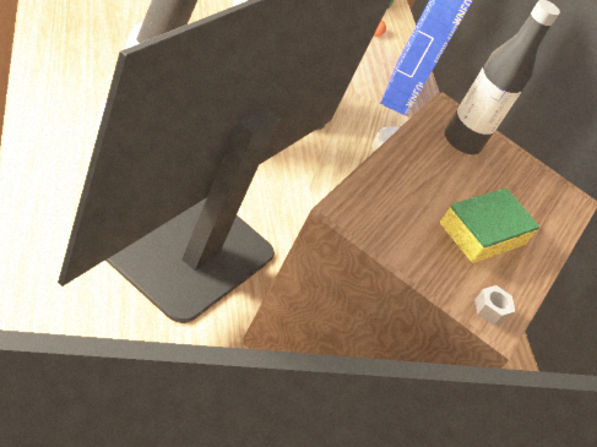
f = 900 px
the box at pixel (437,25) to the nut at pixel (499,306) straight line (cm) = 70.0
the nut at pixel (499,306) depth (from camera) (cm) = 104.4
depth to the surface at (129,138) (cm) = 90.5
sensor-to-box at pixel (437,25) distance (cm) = 158.0
